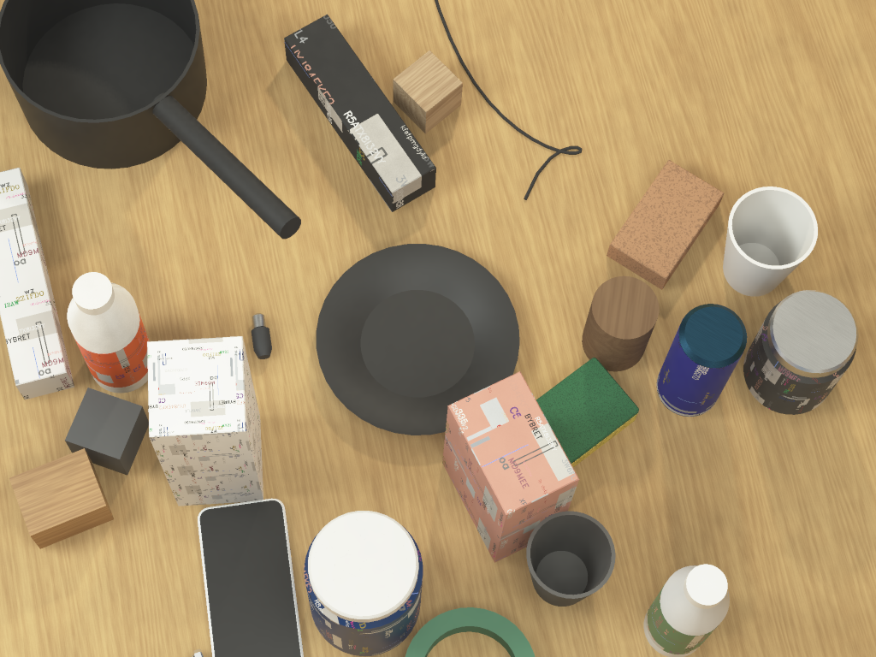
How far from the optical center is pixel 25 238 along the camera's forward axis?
60.37 inches

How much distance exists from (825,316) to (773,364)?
5.5 centimetres

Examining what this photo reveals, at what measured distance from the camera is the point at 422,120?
1.601 m

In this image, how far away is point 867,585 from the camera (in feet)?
4.890

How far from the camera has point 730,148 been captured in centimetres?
162.2

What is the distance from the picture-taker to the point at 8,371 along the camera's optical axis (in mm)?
1534

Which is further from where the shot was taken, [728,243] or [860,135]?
[860,135]

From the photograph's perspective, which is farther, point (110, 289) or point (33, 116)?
point (33, 116)

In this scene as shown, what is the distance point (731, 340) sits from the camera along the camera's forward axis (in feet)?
4.650

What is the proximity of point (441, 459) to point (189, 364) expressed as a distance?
27.3 centimetres

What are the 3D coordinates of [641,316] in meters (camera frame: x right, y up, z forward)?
(0.164, 0.010, 1.479)

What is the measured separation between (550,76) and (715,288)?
0.244 metres

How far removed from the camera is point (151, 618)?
1467 millimetres

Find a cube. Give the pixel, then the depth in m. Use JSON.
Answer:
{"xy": [108, 430], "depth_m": 1.470}

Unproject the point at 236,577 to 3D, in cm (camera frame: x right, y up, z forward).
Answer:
(-16.1, -19.9, 147.1)

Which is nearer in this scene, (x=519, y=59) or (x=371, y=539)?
(x=371, y=539)

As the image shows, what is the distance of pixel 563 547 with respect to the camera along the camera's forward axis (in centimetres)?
148.2

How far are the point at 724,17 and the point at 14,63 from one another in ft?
2.077
